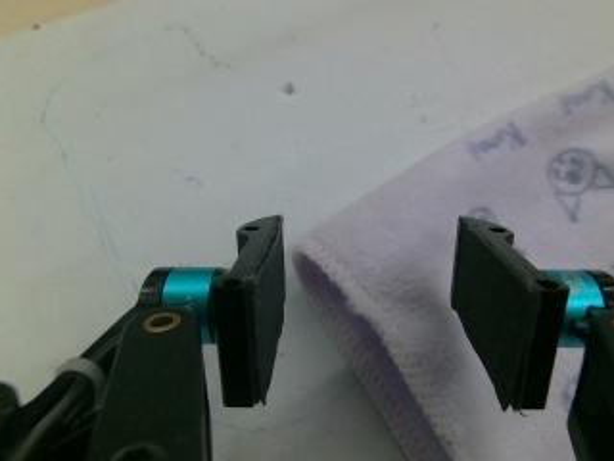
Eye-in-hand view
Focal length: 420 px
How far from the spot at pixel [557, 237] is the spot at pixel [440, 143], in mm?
57 mm
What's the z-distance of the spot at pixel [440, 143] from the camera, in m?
The camera is 0.165 m from the spot at pixel [440, 143].
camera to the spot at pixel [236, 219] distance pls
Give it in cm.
I'd say 14.9 cm.
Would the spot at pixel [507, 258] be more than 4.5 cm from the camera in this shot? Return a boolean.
True
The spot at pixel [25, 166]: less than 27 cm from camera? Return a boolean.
True
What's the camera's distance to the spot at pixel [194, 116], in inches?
It's 6.8 in away.
